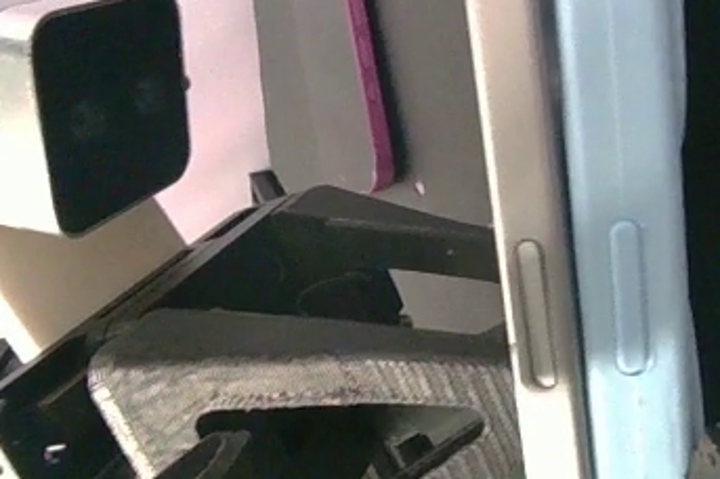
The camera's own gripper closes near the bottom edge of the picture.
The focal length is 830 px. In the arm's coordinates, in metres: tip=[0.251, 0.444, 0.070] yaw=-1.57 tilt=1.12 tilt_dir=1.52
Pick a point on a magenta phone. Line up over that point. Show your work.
Magenta phone: at (328, 9)
Spot straight below the gripper: (535, 451)
Offset right in the picture ≈ -0.233 m
Offset up in the picture ≈ 0.008 m
Picture right, in the arm's axes = (cos(yaw), sin(yaw)) = (cos(-1.57), sin(-1.57)) = (0.001, -1.000)
Picture up, in the arm's axes = (-sin(yaw), cos(yaw)) = (1.000, 0.001)
Move = offset right · picture right + offset up · picture up = -0.233 · (0.001, -1.000) + 0.008 · (1.000, 0.001) = (0.008, 0.233) m
Goal = tip + move = (0.251, 0.444) + (0.008, 0.233) = (0.259, 0.677) m
Distance to move = √(0.008² + 0.233²) = 0.233 m
Lined up to begin with (within 0.02 m)? 0.233 ≥ 0.02, so no
